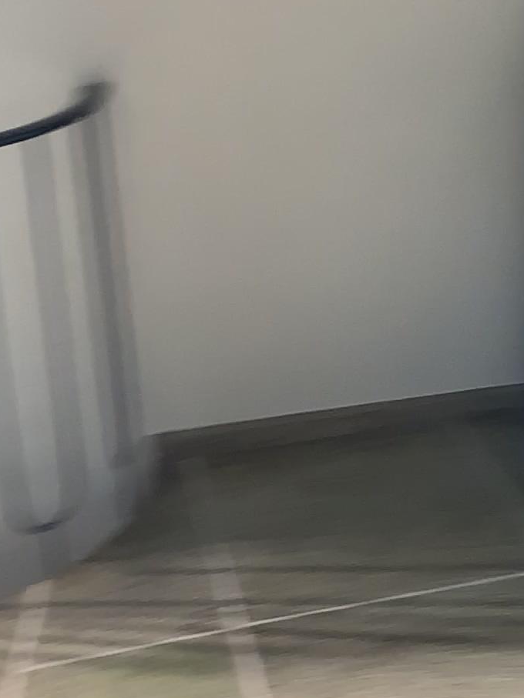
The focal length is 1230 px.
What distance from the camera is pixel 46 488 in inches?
118

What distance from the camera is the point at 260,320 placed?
115 inches

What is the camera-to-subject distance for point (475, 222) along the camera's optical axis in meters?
2.92

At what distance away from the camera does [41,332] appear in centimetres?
284

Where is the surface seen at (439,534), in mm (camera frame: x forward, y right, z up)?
(2621, 380, -397)

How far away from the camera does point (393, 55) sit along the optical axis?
2728 mm

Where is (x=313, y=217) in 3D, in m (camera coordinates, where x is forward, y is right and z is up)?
(2.85, 0.12, 0.31)

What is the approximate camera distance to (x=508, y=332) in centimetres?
307

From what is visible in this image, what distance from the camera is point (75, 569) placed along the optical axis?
265cm

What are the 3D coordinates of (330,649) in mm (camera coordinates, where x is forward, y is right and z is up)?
(2299, 127, -560)

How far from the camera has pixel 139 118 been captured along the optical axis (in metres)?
2.69

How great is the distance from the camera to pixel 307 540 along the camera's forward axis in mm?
2635
